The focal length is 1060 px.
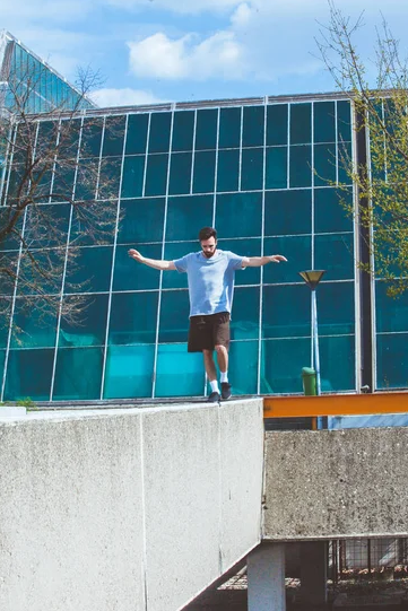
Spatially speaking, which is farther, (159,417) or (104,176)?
(104,176)

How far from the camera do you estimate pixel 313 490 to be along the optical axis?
36.5ft

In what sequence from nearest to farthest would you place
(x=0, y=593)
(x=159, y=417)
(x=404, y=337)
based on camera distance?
(x=0, y=593) → (x=159, y=417) → (x=404, y=337)

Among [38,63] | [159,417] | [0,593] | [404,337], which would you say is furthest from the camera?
[38,63]

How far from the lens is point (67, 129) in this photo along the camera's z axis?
22164 mm

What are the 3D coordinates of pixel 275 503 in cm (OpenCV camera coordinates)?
(74, 205, 1102)

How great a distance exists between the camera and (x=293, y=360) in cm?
2623

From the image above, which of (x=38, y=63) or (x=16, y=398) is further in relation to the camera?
(x=38, y=63)

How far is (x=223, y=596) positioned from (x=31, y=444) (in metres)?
21.3

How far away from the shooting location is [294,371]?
85.8 feet

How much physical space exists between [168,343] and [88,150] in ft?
21.8

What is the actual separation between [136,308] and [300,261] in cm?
440

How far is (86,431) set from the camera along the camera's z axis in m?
4.86

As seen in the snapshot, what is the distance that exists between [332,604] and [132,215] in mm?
11771

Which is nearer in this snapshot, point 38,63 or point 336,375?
point 336,375

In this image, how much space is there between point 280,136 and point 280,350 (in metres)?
6.33

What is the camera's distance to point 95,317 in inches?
1087

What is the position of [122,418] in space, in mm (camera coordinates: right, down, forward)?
(-421, 584, 5485)

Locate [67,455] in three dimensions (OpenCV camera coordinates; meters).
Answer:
(-0.59, 0.65, 4.60)

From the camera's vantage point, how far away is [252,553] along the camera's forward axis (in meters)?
12.0

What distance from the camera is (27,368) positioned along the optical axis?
90.6 ft

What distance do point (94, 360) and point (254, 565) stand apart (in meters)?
15.6

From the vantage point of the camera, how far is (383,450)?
1115 cm
